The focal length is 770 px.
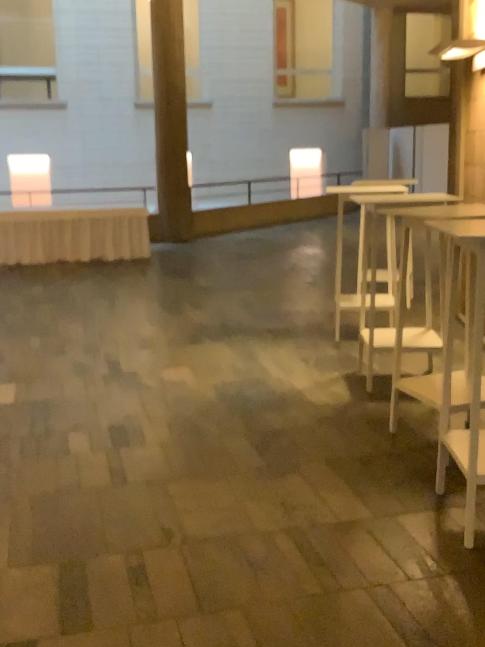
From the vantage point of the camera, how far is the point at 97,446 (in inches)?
155

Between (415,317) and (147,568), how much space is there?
6.50 ft

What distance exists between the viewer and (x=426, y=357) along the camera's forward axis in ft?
13.0

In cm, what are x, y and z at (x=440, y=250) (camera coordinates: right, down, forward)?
(85, -32, 330)

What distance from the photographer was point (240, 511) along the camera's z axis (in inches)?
128

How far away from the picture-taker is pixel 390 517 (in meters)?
3.18

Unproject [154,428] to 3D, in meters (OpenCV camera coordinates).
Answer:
(-0.47, 0.57, 4.19)

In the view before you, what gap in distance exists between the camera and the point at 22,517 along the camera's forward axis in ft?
10.5

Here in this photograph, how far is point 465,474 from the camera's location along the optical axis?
118 inches

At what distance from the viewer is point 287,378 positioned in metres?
4.98

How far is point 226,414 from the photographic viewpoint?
4.39 meters

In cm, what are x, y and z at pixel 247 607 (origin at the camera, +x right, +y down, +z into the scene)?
(2, 92, 259)

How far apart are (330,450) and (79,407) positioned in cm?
154

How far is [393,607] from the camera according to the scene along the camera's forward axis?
8.49ft
